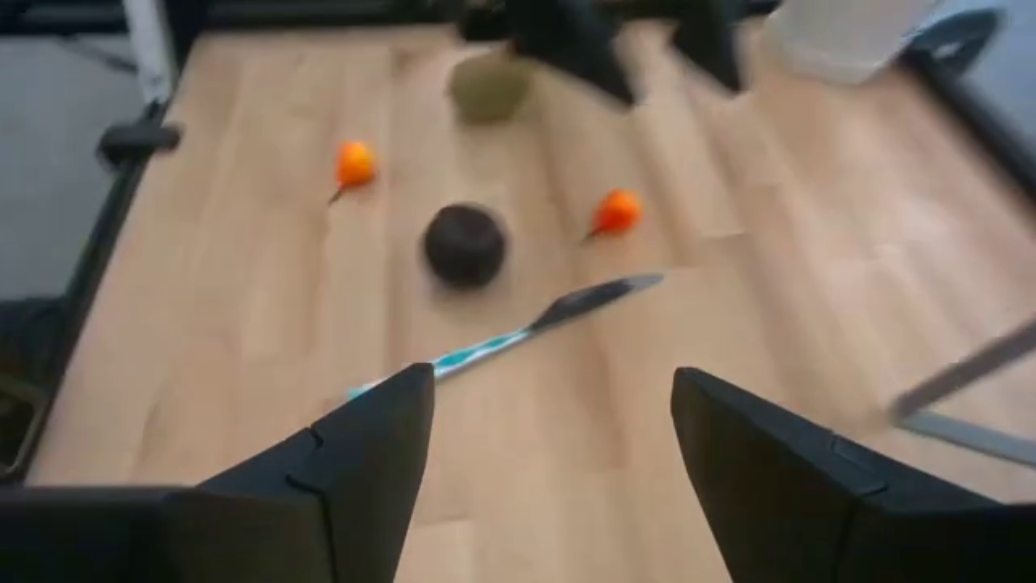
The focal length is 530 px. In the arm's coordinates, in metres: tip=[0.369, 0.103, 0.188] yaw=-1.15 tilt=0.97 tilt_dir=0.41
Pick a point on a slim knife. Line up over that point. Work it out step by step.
Slim knife: pixel (562, 313)
Going straight down, the gripper lands at: (529, 552)
Gap right in the picture ≈ 0.025 m
Gap up in the picture ≈ 0.148 m
Picture right, in the arm's axes = (cos(yaw), sin(yaw)) = (cos(-1.15), sin(-1.15)) = (0.408, -0.913)
Picture up, in the arm's axes = (-sin(yaw), cos(yaw)) = (0.913, 0.408)
Move = gap right · picture right + gap up · picture up = 0.025 · (0.408, -0.913) + 0.148 · (0.913, 0.408) = (0.145, 0.038) m
Goal = tip + move = (0.369, 0.103) + (0.145, 0.038) = (0.514, 0.141) m
Distance to move = √(0.145² + 0.038²) = 0.150 m
Lined up before moving (within 0.02 m)? 0.150 ≥ 0.02, so no
